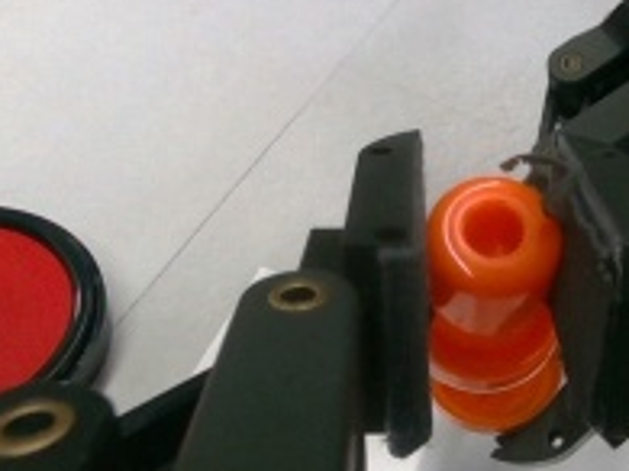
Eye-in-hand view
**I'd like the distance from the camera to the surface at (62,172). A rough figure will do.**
From the look of it, the surface at (62,172) is 22 cm from the camera.

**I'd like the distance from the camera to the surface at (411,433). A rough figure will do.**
The distance between the lens and the surface at (411,433) is 8 cm.

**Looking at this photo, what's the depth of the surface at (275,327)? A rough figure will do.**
The range from the camera to the surface at (275,327) is 7 cm.

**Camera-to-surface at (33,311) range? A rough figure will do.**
From the viewpoint of this photo, the surface at (33,311) is 18 cm away.

